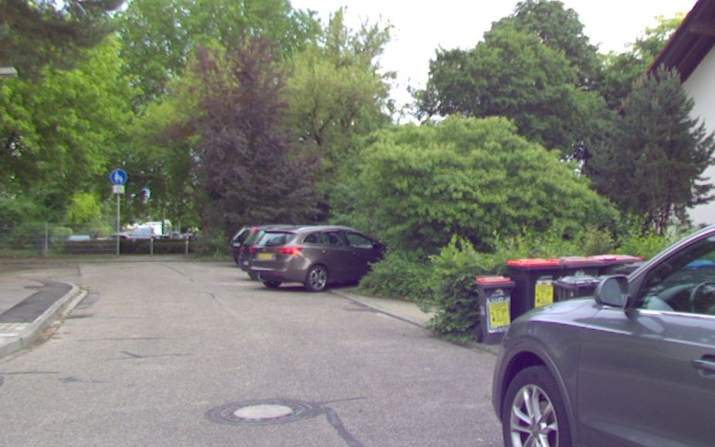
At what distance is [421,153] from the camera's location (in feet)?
57.8

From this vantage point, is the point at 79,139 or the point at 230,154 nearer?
the point at 79,139

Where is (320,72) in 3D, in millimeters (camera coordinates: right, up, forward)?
(-1642, 6687, 35057)

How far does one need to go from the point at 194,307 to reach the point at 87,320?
2023mm

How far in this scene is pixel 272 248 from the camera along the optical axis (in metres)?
17.9

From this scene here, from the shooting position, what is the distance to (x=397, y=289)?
56.4 ft

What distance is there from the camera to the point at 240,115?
104ft

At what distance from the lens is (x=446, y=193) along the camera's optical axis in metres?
18.2

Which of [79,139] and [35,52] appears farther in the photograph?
[79,139]

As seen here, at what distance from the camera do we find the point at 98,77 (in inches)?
1137

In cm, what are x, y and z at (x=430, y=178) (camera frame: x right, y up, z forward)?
(168, 100, 1742)

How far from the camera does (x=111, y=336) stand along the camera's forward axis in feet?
37.1

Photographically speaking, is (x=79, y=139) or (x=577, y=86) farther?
(x=577, y=86)

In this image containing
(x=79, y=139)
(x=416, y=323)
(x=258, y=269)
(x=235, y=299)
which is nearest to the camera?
(x=416, y=323)

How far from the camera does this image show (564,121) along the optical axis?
1498 inches

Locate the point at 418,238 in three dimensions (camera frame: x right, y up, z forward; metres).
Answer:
(1.46, -0.33, 18.18)

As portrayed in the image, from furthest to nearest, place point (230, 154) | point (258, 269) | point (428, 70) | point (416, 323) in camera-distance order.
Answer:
point (428, 70) > point (230, 154) > point (258, 269) > point (416, 323)

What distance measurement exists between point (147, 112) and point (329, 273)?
99.8 feet

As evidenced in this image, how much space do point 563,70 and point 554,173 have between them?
21.4 meters

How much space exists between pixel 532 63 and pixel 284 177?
12.5 meters

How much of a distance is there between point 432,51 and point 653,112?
55.1ft

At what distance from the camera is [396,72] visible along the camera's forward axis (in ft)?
125

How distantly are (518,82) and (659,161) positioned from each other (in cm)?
1443
